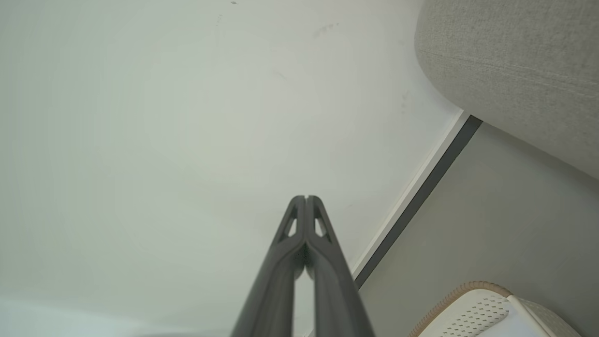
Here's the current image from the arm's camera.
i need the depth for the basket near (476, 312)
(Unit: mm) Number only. 375
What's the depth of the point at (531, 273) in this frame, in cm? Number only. 39.7
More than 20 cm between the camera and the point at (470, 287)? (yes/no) Yes.
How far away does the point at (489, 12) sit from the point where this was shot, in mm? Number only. 226
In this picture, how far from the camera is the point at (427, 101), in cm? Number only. 56.7
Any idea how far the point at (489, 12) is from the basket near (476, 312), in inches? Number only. 16.6
